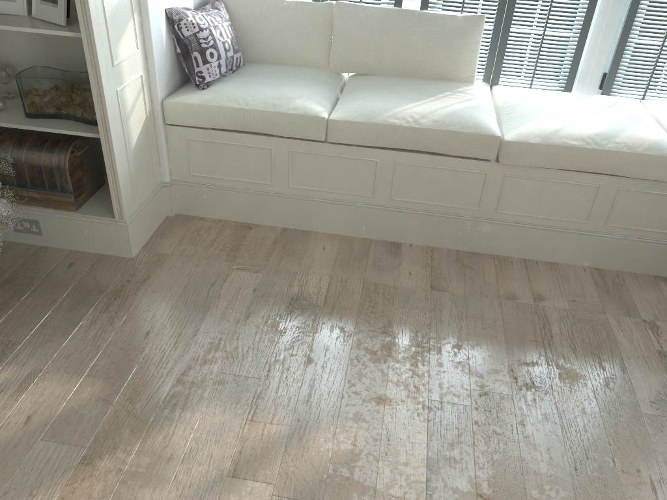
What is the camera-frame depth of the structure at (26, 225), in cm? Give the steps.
Edges: (13, 229), (42, 232)
True size across the view ~ 13.5 cm
Size in the image = sqrt((42 - 13)**2 + (232 - 229)**2) = 29 px
Focal length ~ 580 px
Distance from the camera = focal length * true size / size in the image = 580 * 13.5 / 29 = 270.0 cm
